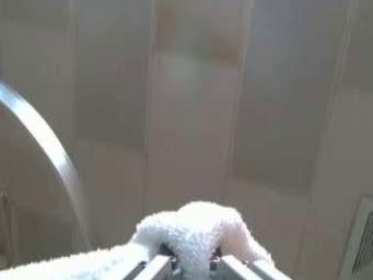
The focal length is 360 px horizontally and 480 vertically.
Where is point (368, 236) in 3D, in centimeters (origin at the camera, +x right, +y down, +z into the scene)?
(62.4, 25.1, 125.8)

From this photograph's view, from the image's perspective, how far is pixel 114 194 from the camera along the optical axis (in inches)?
56.37

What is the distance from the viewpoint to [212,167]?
4.305 feet

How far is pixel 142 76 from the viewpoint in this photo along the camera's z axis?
1275 millimetres

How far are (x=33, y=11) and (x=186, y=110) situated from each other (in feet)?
2.080

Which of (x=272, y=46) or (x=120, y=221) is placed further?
(x=120, y=221)

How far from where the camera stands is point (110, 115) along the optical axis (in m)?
1.344

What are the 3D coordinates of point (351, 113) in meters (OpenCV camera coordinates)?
(0.524, -0.064, 1.160)

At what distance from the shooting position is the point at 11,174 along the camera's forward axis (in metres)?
1.501

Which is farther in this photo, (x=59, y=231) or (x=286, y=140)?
(x=59, y=231)

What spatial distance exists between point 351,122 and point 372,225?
28.8 centimetres

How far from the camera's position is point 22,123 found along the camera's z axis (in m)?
0.925

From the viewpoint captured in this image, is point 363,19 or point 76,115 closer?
point 363,19

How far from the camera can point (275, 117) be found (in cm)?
121.6

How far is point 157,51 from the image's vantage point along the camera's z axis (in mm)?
1239

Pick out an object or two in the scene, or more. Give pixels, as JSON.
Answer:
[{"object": "used towel", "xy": [194, 245]}]

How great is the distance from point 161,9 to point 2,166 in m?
0.876

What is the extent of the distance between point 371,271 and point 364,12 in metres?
0.682
